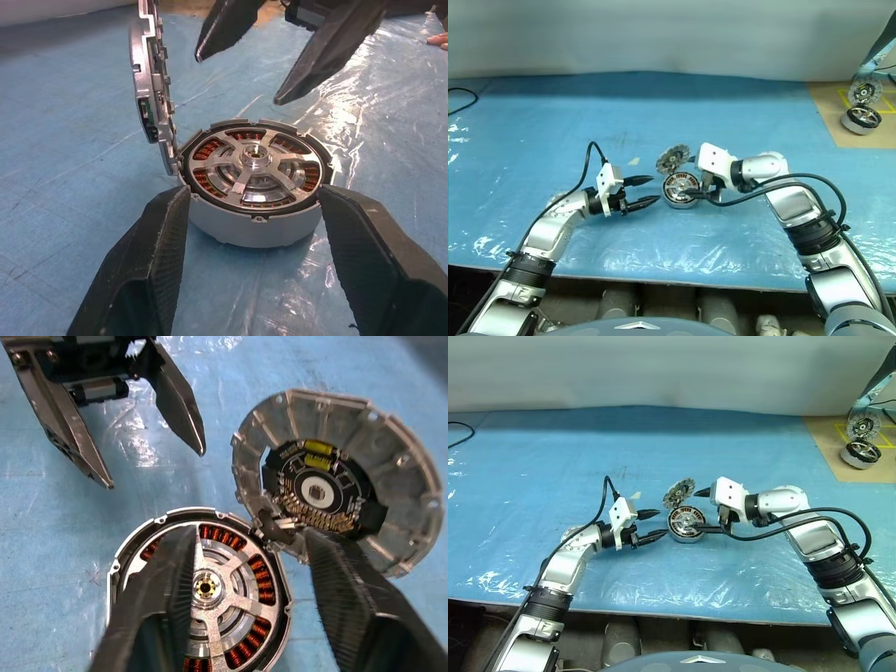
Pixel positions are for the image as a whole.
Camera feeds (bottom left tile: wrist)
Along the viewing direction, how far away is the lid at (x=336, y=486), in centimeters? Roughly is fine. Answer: Roughly 12cm
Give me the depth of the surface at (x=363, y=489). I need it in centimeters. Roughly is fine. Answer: Roughly 11cm
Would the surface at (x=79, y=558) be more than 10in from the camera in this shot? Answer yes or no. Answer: No
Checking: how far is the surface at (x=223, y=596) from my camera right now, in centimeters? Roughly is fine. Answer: Roughly 14cm
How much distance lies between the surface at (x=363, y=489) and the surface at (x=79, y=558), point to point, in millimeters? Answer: Roughly 158mm
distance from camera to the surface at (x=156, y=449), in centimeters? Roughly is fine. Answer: Roughly 23cm
